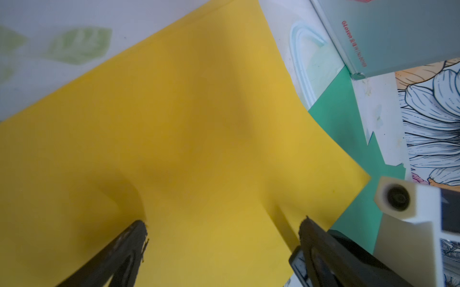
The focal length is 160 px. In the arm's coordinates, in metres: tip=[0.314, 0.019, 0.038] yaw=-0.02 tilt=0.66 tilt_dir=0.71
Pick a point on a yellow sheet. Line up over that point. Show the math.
Yellow sheet: pixel (181, 136)
Going straight down, the gripper lands at: (205, 209)
Error right in the picture ≈ -0.018 m
Error up in the picture ≈ 0.051 m
Picture right, in the arm's axes = (cos(yaw), sin(yaw)) = (cos(-0.02), sin(-0.02)) = (1.000, -0.020)
Picture up, in the arm's axes = (-sin(yaw), cos(yaw)) = (0.020, 1.000)
Move = error right × picture right + error up × picture up = -0.018 × (1.000, -0.020) + 0.051 × (0.020, 1.000) = (-0.017, 0.051) m
New position = tip + move = (0.314, 0.019) + (-0.017, 0.051) = (0.297, 0.070) m
Distance to move = √((-0.017)² + 0.051²) = 0.054 m
Already lined up (within 0.02 m)? 0.054 ≥ 0.02, so no
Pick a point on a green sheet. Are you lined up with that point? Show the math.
Green sheet: pixel (334, 112)
Going straight down, the gripper lands at: (205, 209)
Error right in the picture ≈ 0.192 m
Error up in the picture ≈ 0.079 m
Picture right, in the arm's axes = (cos(yaw), sin(yaw)) = (cos(-0.02), sin(-0.02)) = (1.000, -0.020)
Picture up, in the arm's axes = (-sin(yaw), cos(yaw)) = (0.020, 1.000)
Move = error right × picture right + error up × picture up = 0.192 × (1.000, -0.020) + 0.079 × (0.020, 1.000) = (0.194, 0.075) m
New position = tip + move = (0.314, 0.019) + (0.194, 0.075) = (0.508, 0.094) m
Distance to move = √(0.194² + 0.075²) = 0.208 m
Lined up (within 0.02 m)? 0.208 ≥ 0.02, so no
